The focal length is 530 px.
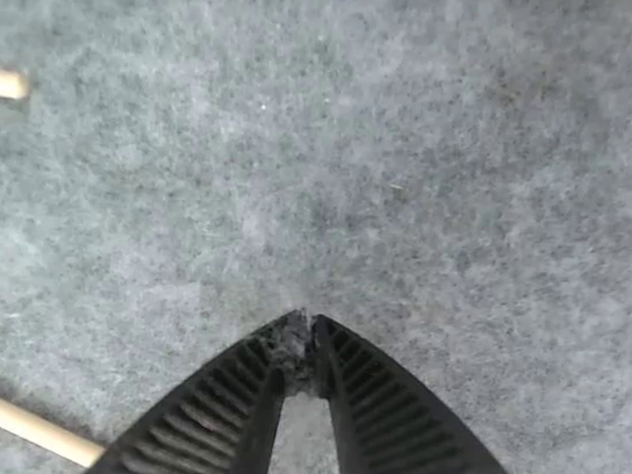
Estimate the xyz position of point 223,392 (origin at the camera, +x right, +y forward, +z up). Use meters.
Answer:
(-0.018, 0.102, -0.030)

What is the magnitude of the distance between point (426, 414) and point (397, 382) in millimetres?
11

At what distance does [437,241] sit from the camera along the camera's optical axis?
134 millimetres

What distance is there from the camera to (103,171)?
0.127 m

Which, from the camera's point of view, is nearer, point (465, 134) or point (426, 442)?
point (426, 442)

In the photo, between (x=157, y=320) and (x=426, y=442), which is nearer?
(x=426, y=442)

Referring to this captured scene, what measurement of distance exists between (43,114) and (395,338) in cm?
10.2

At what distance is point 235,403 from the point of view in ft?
0.329

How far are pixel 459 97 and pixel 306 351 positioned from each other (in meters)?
0.071

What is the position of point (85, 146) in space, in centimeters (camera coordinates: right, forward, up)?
(-5.4, 12.6, 2.1)

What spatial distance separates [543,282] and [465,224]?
27 millimetres

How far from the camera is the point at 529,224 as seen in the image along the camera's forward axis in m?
0.134

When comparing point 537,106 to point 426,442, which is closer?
point 426,442

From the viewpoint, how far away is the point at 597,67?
0.415 ft

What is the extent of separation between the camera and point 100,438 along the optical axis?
14.2 cm

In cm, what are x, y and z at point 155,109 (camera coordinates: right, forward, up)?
(-3.8, 12.6, 3.0)

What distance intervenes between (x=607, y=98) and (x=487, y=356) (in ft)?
0.235

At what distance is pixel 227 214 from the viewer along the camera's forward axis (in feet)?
0.429

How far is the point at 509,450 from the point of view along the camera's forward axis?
0.483ft

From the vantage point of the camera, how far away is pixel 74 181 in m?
0.128

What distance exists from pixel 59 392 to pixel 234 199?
6.8cm
